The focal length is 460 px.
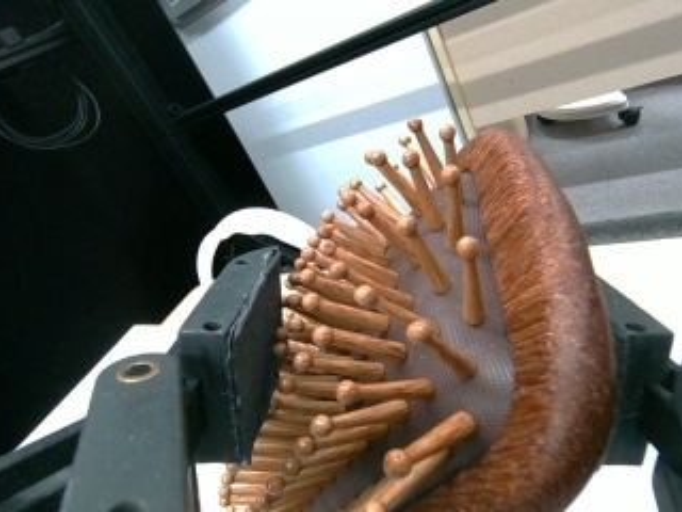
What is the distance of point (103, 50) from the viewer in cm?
122.8

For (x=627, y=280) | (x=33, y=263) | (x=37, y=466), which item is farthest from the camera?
(x=33, y=263)

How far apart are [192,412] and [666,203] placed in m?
1.40

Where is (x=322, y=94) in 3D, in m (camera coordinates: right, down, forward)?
(-0.053, -0.485, 1.399)

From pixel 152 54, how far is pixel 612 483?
4.587 ft

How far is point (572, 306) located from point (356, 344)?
0.04m

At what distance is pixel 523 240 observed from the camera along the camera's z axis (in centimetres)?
7.1

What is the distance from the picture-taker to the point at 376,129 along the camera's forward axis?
1.39 meters

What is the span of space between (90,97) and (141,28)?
0.778 feet

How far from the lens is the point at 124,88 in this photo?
1.28 meters

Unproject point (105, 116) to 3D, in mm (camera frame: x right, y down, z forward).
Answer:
(-660, -392, 1323)

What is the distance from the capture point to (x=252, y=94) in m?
1.14

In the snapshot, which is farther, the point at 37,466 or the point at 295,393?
the point at 295,393

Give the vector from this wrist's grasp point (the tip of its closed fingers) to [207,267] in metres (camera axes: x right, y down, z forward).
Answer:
(-0.067, -0.002, 0.078)

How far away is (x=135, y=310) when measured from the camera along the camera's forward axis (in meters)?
1.41

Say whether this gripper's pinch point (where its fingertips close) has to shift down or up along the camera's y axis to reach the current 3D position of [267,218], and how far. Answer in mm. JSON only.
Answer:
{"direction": "up", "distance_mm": 19}

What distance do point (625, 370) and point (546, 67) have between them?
4.074ft

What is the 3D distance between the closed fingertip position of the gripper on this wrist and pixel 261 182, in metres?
1.33

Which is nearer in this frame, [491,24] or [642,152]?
[491,24]

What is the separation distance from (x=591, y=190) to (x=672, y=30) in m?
0.48

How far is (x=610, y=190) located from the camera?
130.4 centimetres

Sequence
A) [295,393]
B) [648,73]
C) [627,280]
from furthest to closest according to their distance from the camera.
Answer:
[648,73]
[627,280]
[295,393]

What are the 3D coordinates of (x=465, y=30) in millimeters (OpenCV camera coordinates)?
(311, -560, 1136)

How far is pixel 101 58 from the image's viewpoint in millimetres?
1248

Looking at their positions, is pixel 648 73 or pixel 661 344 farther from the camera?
pixel 648 73

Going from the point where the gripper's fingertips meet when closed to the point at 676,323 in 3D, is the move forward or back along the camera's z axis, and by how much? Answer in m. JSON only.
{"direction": "forward", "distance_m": 0.135}

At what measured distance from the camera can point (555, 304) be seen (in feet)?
0.21
